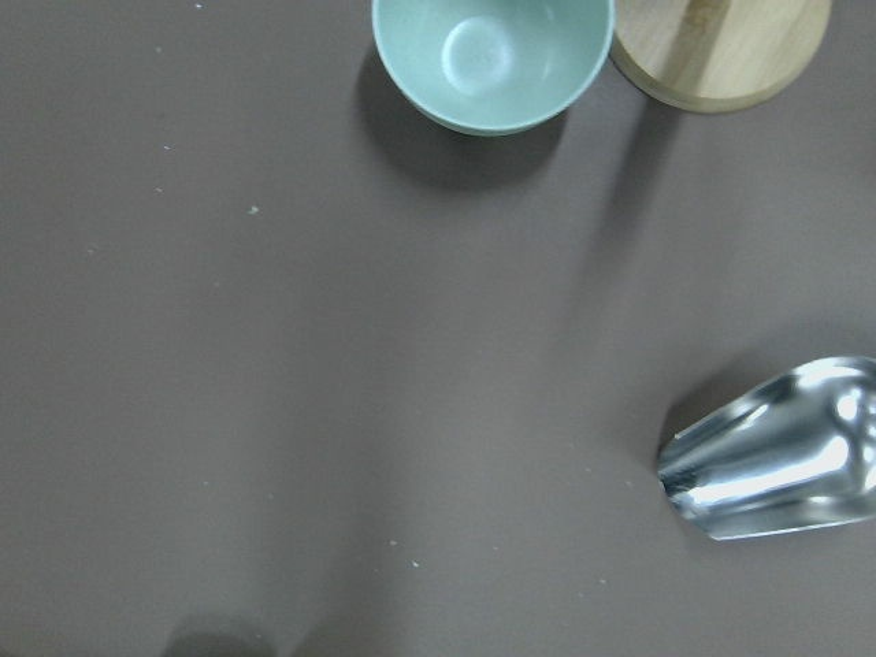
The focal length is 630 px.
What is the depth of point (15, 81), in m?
0.40
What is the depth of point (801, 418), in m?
0.37
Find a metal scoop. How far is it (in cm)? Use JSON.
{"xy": [780, 461], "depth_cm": 37.7}
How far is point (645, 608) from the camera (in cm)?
39.5
